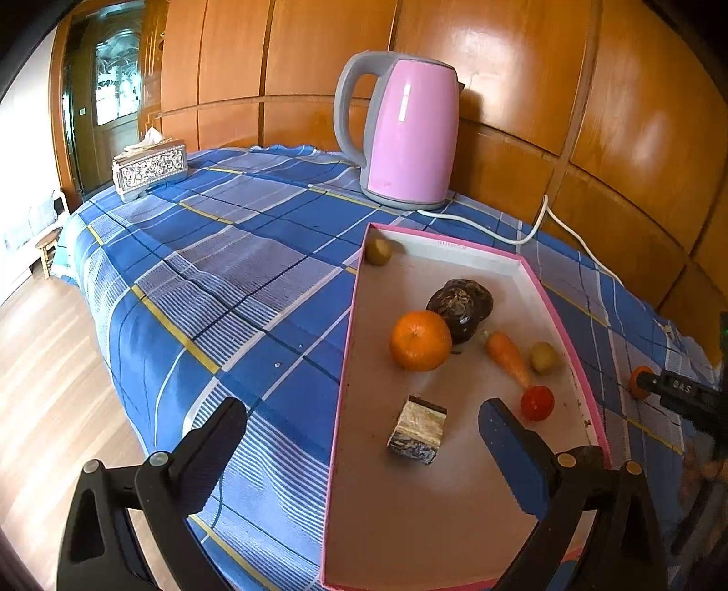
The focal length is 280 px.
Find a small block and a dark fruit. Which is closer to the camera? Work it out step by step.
Small block: pixel (418, 430), depth ≈ 13.0 cm
Dark fruit: pixel (462, 302), depth ≈ 19.9 cm
Compare the depths: 13.0 < 19.9
Closer: small block
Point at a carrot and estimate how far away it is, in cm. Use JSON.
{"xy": [508, 357], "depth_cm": 19.2}
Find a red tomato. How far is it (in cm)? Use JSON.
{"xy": [537, 403], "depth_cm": 15.8}
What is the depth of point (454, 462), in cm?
14.6
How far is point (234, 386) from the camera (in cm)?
16.7
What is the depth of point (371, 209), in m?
0.385
